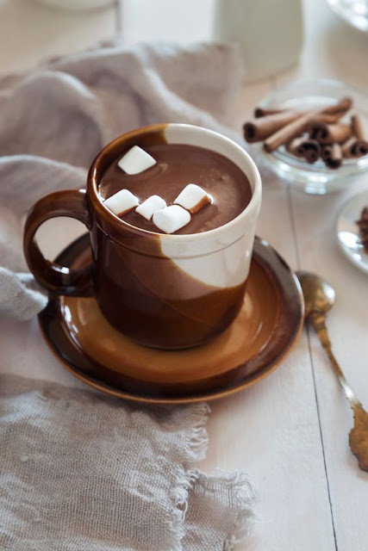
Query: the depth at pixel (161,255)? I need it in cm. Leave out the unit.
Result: 54.0
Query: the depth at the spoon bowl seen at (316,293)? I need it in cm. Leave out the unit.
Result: 63.6
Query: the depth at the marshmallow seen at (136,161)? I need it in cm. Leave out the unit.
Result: 58.1
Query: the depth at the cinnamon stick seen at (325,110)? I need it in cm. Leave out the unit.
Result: 73.8
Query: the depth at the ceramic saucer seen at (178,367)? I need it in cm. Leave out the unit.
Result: 59.0
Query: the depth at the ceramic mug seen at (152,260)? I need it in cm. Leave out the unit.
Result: 54.5
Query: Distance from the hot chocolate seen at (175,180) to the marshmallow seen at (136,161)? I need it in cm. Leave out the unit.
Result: 2.4
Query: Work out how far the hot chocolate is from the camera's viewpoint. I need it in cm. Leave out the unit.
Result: 57.8
